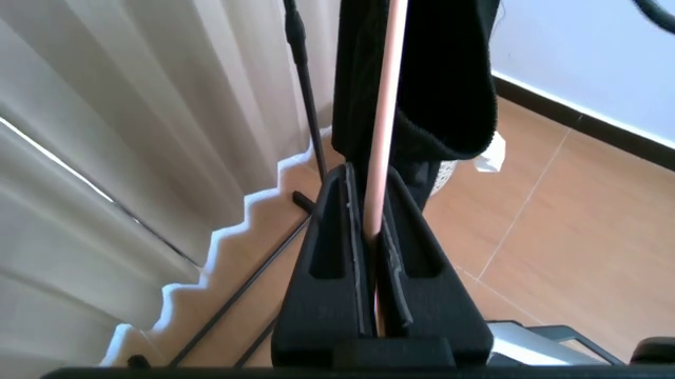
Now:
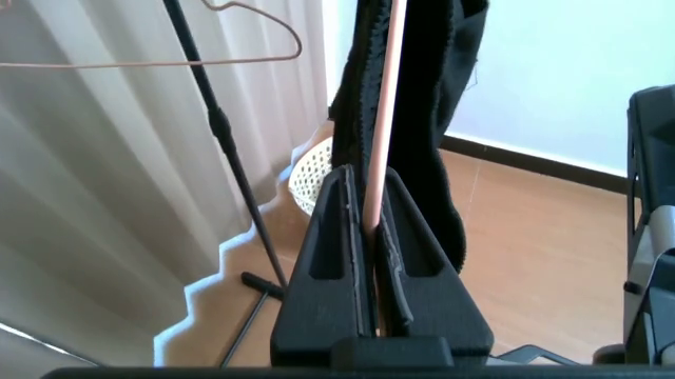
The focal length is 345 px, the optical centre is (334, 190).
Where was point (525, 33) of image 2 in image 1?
out of view
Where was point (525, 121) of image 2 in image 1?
[642, 92]
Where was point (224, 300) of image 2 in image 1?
[275, 214]
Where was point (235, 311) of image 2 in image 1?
[284, 226]
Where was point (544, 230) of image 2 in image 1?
[624, 218]
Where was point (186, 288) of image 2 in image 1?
[245, 197]
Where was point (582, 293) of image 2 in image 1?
[647, 293]
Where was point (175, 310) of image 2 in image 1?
[234, 213]
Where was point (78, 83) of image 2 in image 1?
out of view
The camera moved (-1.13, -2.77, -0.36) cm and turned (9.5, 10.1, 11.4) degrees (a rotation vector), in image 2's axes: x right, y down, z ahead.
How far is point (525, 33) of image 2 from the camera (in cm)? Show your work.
Same point in image 1: out of view, so can't triangulate
Estimated depth ≈ 123.4 cm
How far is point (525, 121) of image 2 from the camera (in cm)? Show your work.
Same point in image 1: (642, 92)
Lens distortion: small
With the camera's turn undone = (642, 92) rotated by (-9.5, -10.1, -11.4) degrees = (522, 115)
Parallax in y = 115 − 121 = -6 px, too small to triangulate
Estimated depth ≈ 147.2 cm
